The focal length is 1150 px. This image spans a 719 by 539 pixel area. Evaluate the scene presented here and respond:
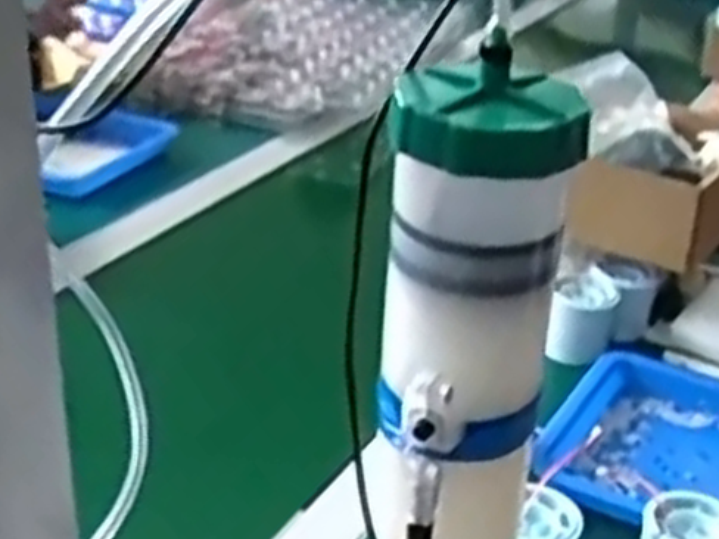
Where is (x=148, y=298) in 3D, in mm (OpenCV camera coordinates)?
(-193, 27, 1085)

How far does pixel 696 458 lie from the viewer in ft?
2.490

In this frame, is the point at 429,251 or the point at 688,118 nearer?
the point at 429,251

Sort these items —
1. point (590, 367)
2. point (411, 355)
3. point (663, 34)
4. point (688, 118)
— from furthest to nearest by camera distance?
point (663, 34) → point (688, 118) → point (590, 367) → point (411, 355)

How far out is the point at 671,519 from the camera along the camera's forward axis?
0.637 metres

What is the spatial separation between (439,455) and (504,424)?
1.11 inches

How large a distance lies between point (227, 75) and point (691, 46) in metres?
1.316

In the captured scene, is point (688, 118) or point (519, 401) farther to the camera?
point (688, 118)

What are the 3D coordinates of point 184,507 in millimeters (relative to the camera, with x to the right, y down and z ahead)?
(-169, 232, 1138)

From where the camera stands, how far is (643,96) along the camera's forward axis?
3.255ft

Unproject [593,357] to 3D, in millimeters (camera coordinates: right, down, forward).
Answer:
(179, 67, 873)

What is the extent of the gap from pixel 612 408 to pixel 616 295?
0.103 metres

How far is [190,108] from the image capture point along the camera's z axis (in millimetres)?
1340

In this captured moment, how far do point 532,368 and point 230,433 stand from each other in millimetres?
782

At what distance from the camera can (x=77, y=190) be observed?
1.131 m

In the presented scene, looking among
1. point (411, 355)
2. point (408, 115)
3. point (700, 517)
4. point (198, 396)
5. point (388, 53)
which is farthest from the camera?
point (388, 53)

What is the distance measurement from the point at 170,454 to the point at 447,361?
0.809 m

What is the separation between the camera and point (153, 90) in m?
1.370

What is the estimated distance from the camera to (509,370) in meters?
0.373

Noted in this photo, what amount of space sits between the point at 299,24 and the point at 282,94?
0.274 metres

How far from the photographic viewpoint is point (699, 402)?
813mm

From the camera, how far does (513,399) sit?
14.93 inches

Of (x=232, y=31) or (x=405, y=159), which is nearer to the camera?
(x=405, y=159)
